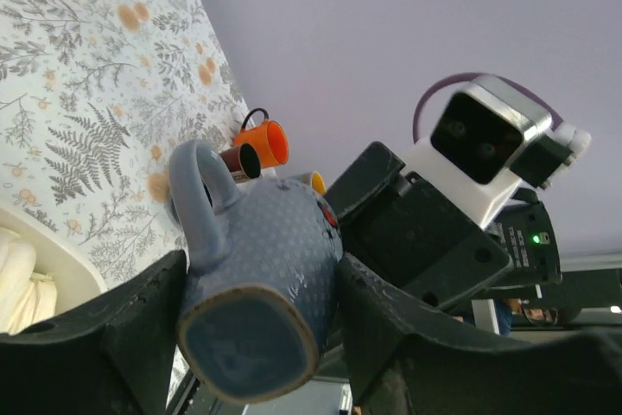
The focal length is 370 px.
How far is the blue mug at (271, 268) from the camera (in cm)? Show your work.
Actual size ≈ 5.1 cm
Opposite edges: (189, 273), (334, 265)
Size in the image = sqrt((334 - 189)^2 + (273 - 265)^2) = 145 px
Distance = focal length * actual size / size in the image = 370 * 5.1 / 145 = 13.0 cm
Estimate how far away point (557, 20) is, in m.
0.64
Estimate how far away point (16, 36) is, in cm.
41.0
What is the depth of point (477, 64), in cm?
71.9
